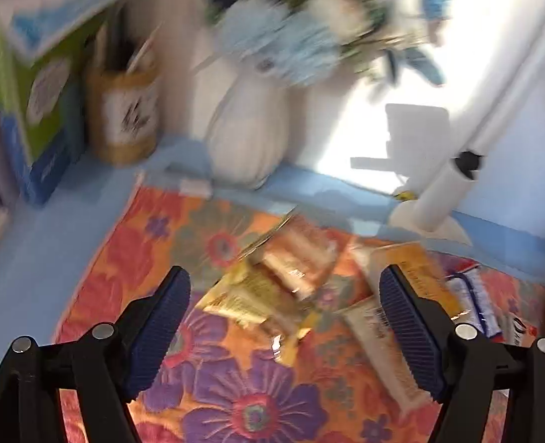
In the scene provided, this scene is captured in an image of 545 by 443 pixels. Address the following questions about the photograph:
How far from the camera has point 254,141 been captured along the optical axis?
0.313 metres

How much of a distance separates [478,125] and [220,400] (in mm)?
445

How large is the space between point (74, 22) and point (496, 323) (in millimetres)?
510

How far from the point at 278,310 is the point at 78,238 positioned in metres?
0.214

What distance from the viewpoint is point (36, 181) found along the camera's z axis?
0.253 meters

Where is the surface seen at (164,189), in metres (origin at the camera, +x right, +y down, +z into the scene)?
(-0.121, -0.034, 0.327)

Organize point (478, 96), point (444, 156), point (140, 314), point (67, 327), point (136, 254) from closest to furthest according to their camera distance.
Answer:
point (140, 314)
point (67, 327)
point (136, 254)
point (478, 96)
point (444, 156)

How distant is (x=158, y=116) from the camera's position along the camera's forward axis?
355 mm

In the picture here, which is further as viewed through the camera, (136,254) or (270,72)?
(136,254)

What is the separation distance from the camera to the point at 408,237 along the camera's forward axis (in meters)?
0.354

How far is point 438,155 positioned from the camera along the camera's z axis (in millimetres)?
388

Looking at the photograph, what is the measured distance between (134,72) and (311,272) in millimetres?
272

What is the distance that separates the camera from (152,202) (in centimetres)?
31.5

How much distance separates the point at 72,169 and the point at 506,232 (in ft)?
2.390

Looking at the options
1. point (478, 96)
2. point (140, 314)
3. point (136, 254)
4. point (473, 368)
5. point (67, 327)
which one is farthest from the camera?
point (478, 96)

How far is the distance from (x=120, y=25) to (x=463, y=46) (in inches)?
15.99

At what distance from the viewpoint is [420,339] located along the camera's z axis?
0.248ft

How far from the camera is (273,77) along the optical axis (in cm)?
25.0

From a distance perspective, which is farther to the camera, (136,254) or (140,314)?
(136,254)

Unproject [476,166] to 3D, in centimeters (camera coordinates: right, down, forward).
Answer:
(24.8, -6.1, 30.9)

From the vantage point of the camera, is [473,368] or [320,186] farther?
[320,186]

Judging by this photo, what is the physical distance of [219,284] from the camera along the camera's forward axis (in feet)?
0.849

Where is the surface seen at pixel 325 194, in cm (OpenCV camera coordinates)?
(7.1, -3.6, 41.0)
